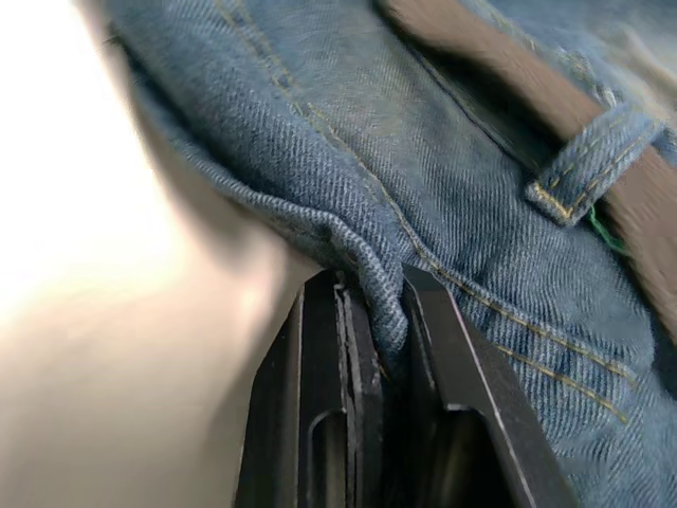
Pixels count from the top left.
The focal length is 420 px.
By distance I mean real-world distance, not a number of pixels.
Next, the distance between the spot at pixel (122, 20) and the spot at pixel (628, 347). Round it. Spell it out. Fourteen centimetres
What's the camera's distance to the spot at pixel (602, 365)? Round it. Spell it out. Nine centimetres
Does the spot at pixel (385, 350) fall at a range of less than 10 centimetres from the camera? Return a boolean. True
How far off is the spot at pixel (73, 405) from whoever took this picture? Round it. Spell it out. Eight centimetres
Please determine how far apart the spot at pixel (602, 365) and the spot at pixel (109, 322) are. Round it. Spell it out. Ten centimetres
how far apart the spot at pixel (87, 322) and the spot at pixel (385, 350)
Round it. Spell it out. Six centimetres
